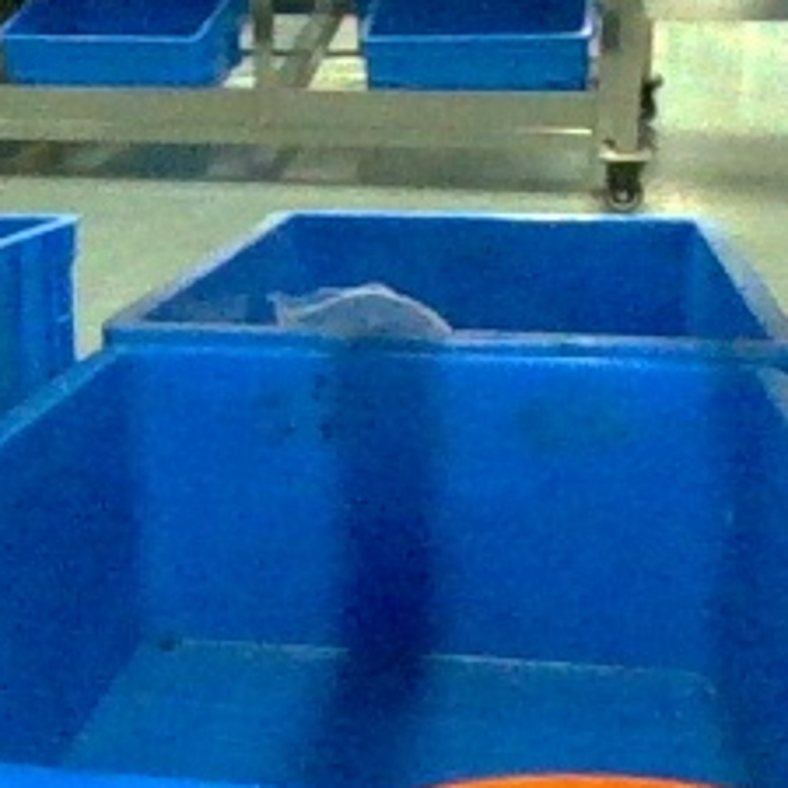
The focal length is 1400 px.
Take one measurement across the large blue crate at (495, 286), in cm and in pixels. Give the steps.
Physical size ≈ 34.3 cm
Edges: (193, 272), (770, 299)
Size in pixels = √((770 - 193)² + (299 - 272)²) = 578 px
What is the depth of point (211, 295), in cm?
86.5
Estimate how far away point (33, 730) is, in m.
0.580
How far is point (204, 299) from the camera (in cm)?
84.7
